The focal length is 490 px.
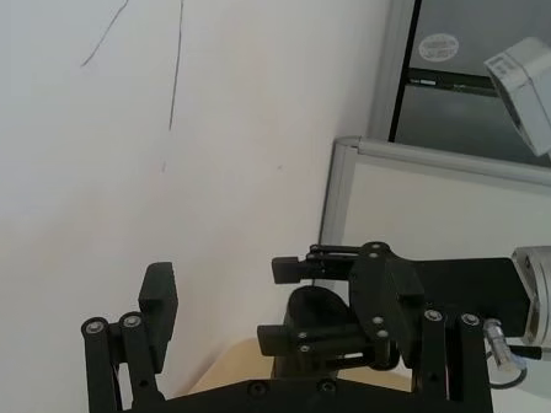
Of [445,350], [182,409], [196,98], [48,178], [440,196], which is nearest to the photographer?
[182,409]

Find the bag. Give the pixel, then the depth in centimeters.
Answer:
[315,309], 29.0 centimeters

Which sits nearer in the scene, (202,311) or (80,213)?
(80,213)

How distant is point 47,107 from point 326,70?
475 millimetres

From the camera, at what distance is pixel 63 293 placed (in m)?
0.245

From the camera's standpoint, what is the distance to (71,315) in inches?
10.07

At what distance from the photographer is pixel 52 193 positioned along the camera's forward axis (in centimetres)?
22.1

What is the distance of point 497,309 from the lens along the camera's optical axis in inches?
10.33

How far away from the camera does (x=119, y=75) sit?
0.247 metres

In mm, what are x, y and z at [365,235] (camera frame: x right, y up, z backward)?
(151, -49, -814)

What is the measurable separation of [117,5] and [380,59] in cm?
87.8

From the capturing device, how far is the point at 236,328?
519mm

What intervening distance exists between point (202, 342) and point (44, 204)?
0.837 feet

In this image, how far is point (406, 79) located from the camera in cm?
112.3

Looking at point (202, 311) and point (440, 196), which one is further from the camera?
point (440, 196)

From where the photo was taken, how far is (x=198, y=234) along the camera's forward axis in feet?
1.246

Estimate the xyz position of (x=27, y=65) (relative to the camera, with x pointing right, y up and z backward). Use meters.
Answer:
(-0.098, 0.056, -0.192)

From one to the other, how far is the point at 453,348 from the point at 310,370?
0.141 metres
